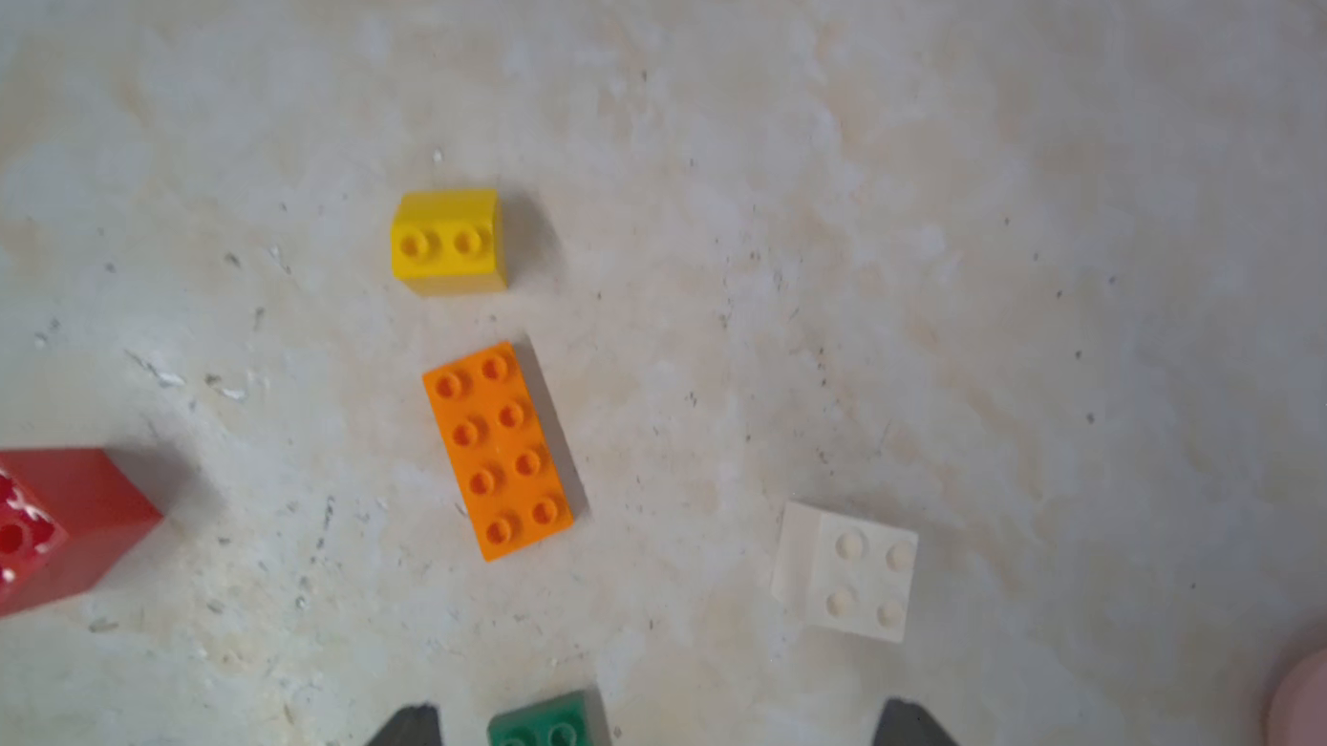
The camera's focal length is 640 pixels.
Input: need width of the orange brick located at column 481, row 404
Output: Maybe 1.2 in.
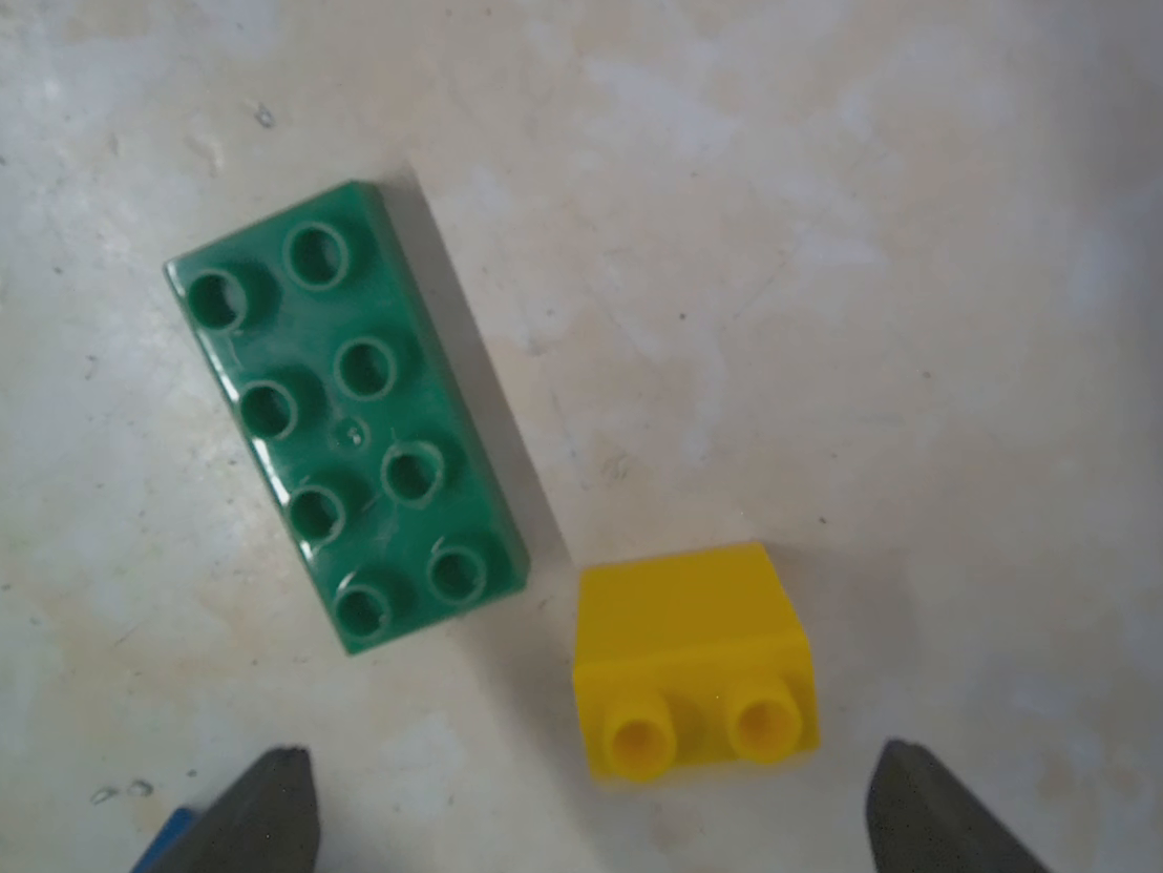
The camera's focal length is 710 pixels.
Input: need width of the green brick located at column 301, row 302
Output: Maybe 1.3 in.
